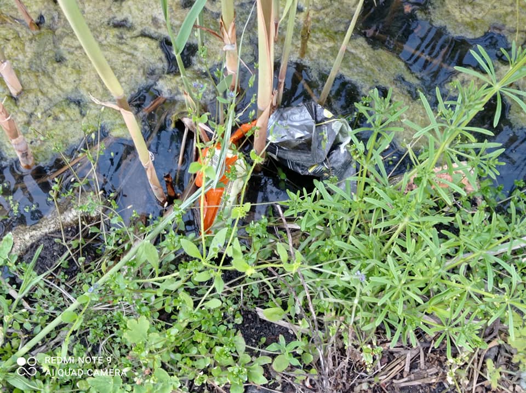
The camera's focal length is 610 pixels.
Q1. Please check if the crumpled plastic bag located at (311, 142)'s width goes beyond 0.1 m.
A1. No

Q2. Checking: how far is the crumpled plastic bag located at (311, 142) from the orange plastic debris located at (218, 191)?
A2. Roughly 0.117 m

